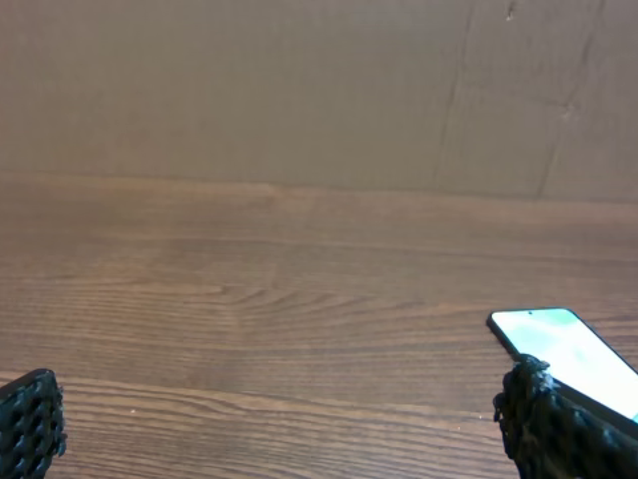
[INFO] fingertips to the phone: 34.1 cm
